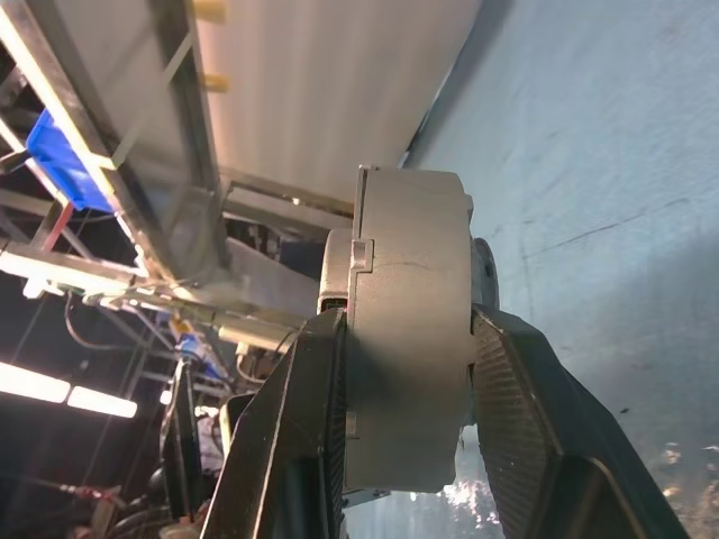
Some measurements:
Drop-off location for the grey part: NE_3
Q: quick check: the spot seen at (406, 337) or the point at (685, 206) closer to cam?
A: spot seen at (406, 337)
Q: Distance of the point at (147, 303) from the lens, in centimetres? Digits only.
A: 94.8
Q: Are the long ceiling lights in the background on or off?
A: The long ceiling lights are on.
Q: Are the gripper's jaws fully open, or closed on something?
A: Closed on a grey part
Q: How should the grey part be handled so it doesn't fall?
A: Keep a firm, steady grip
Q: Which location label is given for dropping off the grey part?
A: The grey part should be dropped off at NE_3.
